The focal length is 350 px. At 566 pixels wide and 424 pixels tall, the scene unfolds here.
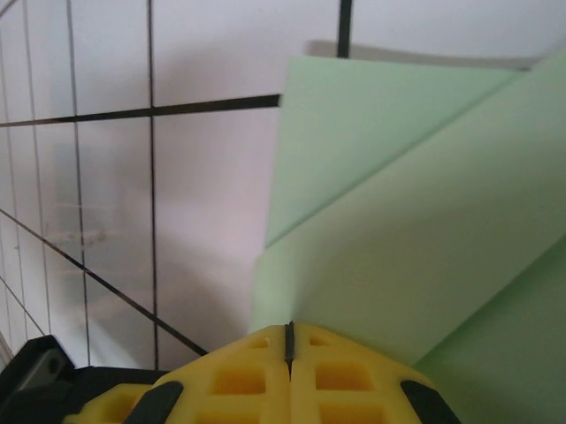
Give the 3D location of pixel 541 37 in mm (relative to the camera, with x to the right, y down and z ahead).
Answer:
(46, -32, 62)

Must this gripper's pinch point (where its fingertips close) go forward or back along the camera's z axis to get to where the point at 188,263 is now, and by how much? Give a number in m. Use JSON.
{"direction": "forward", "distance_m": 0.054}

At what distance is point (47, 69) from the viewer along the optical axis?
251 millimetres

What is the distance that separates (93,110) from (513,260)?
0.216 metres

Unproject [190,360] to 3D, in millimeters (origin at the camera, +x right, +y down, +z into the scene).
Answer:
(-41, 65, 155)

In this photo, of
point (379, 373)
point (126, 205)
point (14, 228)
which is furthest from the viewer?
point (14, 228)

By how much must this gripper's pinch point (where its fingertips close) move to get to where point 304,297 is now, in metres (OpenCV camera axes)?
(0.004, -0.010, 0.011)

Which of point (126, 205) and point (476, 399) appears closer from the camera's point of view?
point (476, 399)

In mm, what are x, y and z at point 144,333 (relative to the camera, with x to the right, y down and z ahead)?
(-73, 62, 184)

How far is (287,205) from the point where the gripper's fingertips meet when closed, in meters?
0.040

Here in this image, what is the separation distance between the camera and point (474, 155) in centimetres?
7.1

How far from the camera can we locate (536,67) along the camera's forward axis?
0.062 m

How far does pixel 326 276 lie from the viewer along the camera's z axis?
0.321ft

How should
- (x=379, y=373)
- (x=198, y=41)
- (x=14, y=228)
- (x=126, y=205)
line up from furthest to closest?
(x=14, y=228)
(x=126, y=205)
(x=198, y=41)
(x=379, y=373)

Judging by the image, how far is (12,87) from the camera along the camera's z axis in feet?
1.060

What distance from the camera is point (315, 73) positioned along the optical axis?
0.092 m

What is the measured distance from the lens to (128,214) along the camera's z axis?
182 millimetres

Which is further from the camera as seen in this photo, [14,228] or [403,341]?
[14,228]

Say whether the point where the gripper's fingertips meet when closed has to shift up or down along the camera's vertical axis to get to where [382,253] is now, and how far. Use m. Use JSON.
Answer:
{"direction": "up", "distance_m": 0.025}

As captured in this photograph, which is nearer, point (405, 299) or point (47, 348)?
point (405, 299)

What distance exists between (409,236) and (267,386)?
4.6 cm

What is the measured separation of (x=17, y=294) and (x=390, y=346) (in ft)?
1.556

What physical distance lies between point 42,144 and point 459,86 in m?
0.309

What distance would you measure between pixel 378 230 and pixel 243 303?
0.200 ft

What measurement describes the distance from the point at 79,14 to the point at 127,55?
0.069 metres

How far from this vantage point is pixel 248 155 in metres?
0.116

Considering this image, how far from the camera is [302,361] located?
7.0 centimetres
